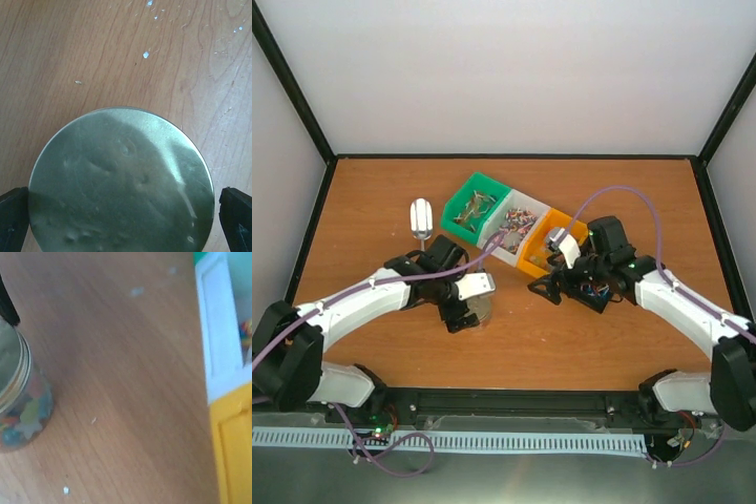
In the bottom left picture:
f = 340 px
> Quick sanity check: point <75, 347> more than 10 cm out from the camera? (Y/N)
Y
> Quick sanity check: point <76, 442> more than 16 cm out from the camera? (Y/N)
Y
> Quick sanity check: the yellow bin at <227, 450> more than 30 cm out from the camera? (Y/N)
N
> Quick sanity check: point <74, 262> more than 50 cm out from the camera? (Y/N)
N
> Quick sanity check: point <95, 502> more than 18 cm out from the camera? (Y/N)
Y
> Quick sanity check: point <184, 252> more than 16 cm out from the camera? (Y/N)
Y
